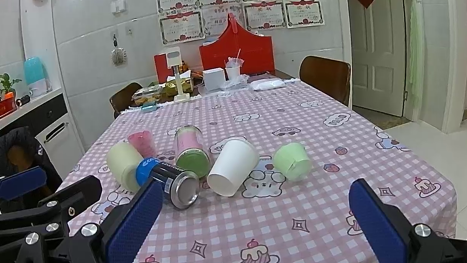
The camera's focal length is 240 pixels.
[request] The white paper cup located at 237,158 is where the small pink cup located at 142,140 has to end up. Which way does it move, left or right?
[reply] right
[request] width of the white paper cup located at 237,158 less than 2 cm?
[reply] no
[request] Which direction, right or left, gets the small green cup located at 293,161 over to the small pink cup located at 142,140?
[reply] left
